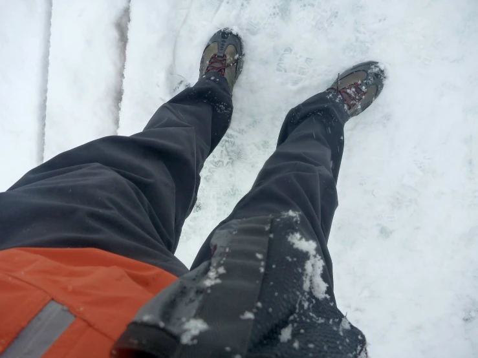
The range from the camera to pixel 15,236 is 61 centimetres.
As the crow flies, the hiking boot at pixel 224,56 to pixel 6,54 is 76 centimetres.
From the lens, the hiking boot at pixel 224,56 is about 114 centimetres away.
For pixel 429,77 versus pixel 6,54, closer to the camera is pixel 429,77.
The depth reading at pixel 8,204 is 64 centimetres.
